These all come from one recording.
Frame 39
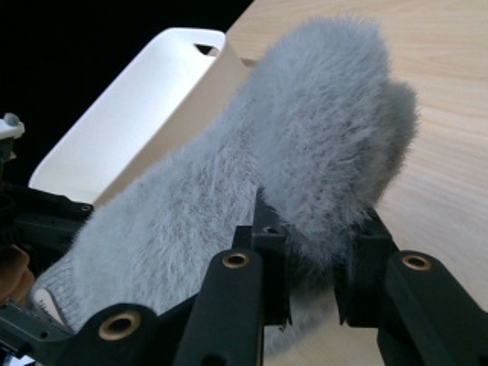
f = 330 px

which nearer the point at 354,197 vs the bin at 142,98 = the point at 354,197
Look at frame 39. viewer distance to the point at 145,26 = 1029 millimeters
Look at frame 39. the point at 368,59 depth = 78 millimeters
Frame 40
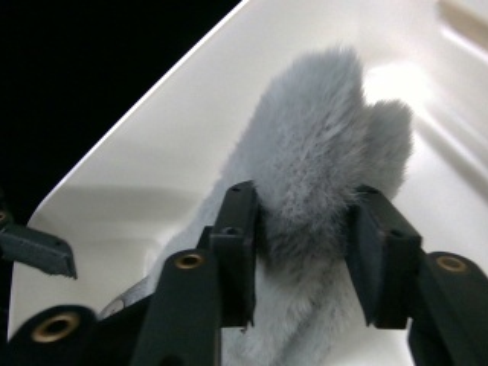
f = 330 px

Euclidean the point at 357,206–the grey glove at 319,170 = 14 millimeters
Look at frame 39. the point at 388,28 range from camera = 352 millimeters
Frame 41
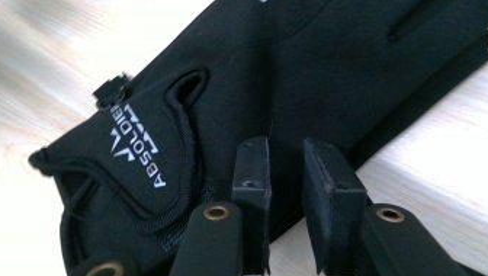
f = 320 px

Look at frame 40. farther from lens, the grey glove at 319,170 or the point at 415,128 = the point at 415,128
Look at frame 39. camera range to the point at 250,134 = 100 millimeters
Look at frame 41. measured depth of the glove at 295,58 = 111 millimeters
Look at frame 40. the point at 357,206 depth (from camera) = 85 millimeters
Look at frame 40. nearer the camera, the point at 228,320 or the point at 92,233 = the point at 228,320
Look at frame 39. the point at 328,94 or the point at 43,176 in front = the point at 328,94
